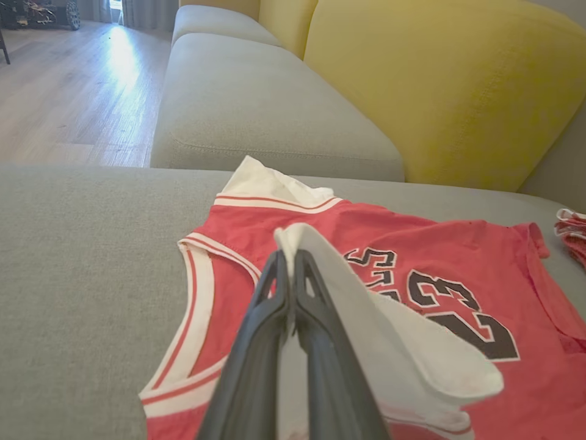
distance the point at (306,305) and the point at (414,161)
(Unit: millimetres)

The distance is about 750mm.

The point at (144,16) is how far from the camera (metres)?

Close to 2.945m.

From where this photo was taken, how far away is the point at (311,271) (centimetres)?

Estimated at 9.3cm.

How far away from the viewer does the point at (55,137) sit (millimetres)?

Close to 1103mm.

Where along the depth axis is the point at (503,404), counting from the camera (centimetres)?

Maybe 21.1cm.

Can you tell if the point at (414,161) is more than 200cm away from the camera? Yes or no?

No

